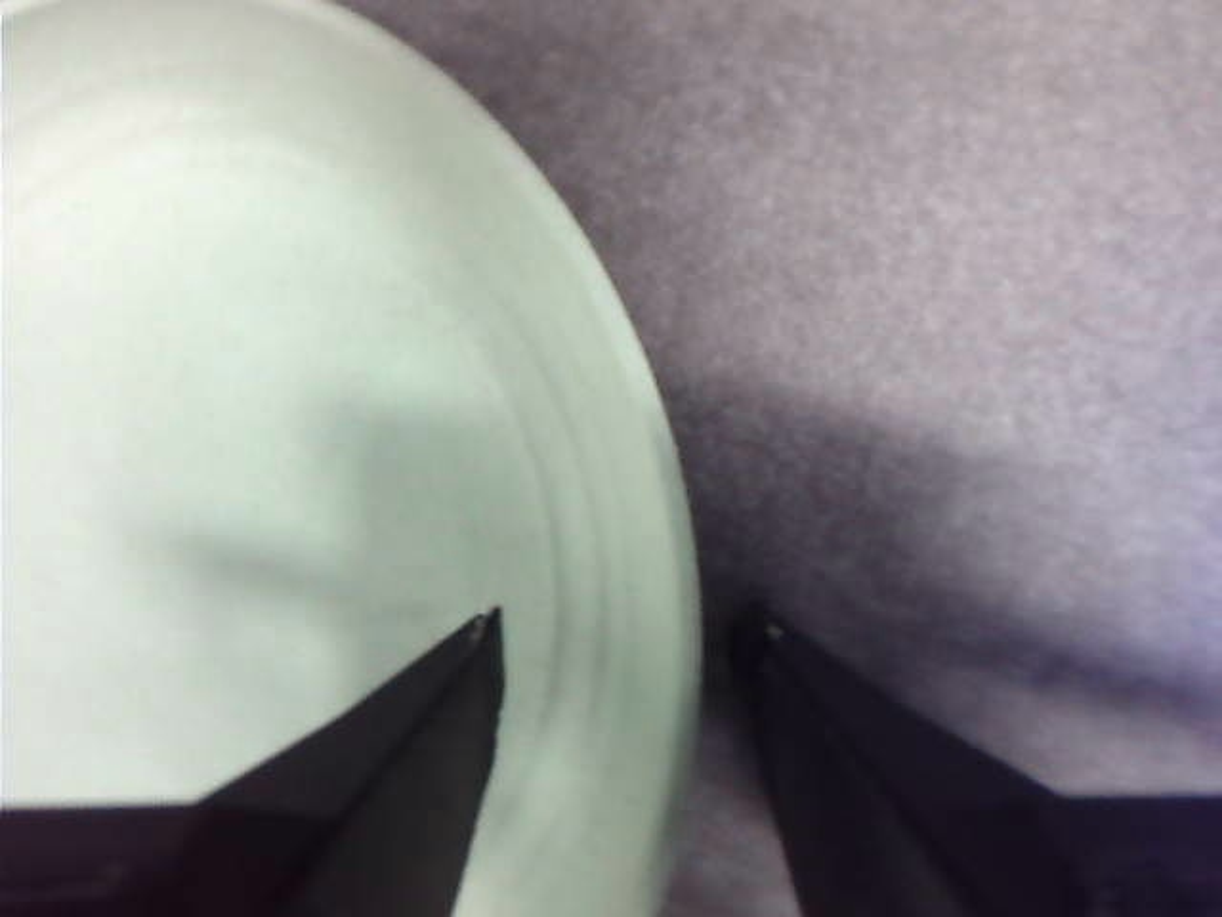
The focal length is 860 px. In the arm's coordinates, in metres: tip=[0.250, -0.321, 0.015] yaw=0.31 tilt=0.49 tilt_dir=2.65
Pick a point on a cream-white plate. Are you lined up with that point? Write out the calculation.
Cream-white plate: at (333, 409)
Where the gripper would land: (624, 634)
Offset right in the picture ≈ -0.053 m
Offset up in the picture ≈ 0.036 m
Picture right, in the arm's axes = (cos(yaw), sin(yaw)) = (cos(0.31), sin(0.31)) = (0.952, 0.305)
Picture up, in the arm's axes = (-sin(yaw), cos(yaw)) = (-0.305, 0.952)
Move = offset right * picture right + offset up * picture up = -0.053 * (0.952, 0.305) + 0.036 * (-0.305, 0.952) = (-0.061, 0.018) m
New position = tip + move = (0.250, -0.321) + (-0.061, 0.018) = (0.189, -0.303) m
Length of the move = sqrt((-0.061)^2 + 0.018^2) = 0.064 m
Lined up (within 0.02 m)? 0.064 >= 0.02, so no
